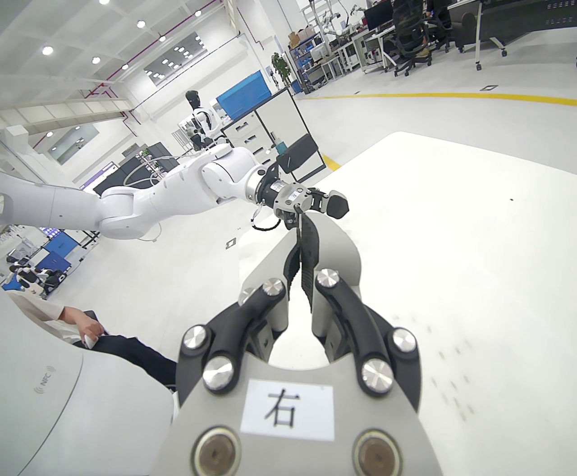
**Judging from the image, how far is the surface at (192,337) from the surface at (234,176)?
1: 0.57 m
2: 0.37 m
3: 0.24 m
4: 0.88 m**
2

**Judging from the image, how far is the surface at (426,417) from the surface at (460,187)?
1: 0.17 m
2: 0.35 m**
2

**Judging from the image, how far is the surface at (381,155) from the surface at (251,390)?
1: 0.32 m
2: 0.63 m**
2

